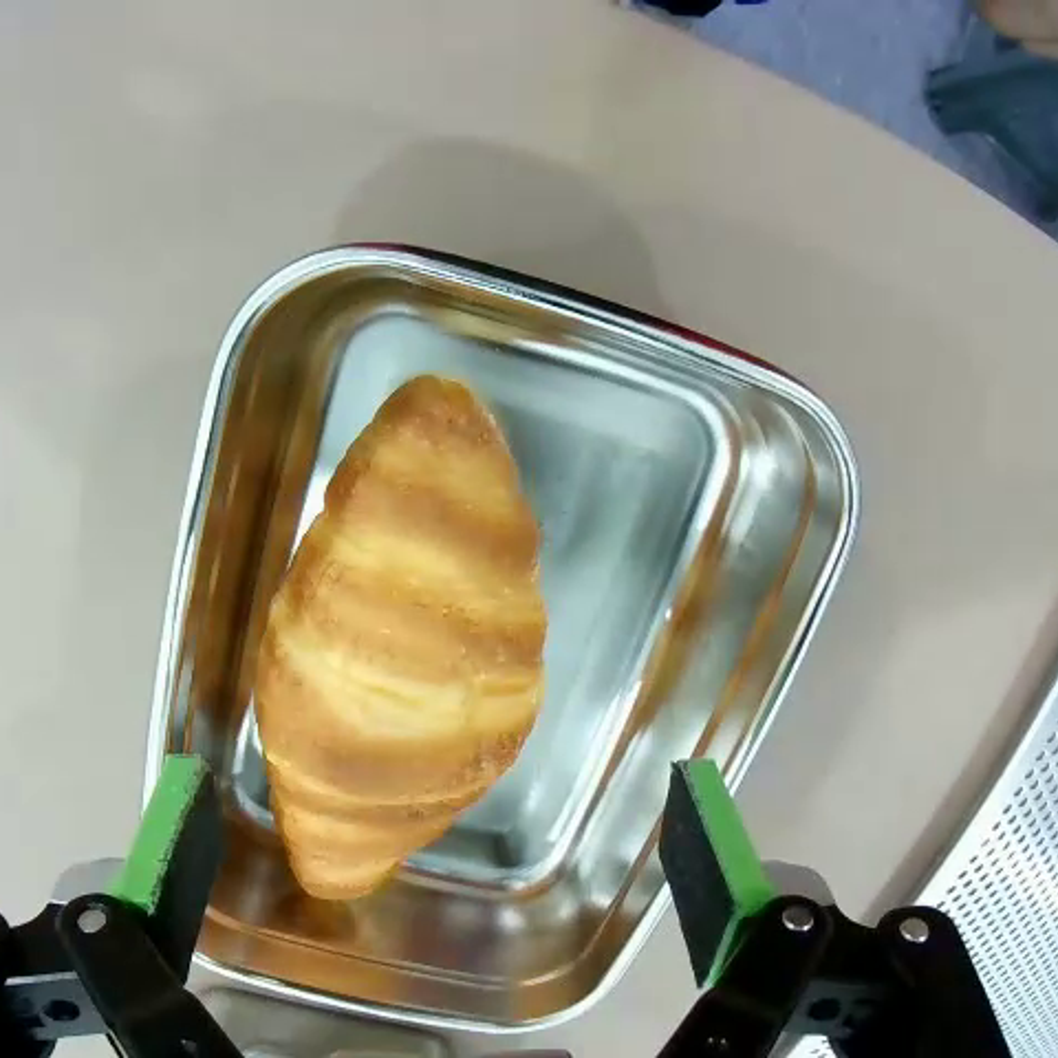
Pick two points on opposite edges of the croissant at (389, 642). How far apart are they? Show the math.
True size ≈ 6.6 cm
Endpoints: (279, 588), (536, 714)
Size in pixels = √((536 - 279)² + (714 - 588)²) = 286 px
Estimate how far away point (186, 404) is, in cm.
19.5
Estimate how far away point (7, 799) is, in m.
0.242
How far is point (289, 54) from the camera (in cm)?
16.5
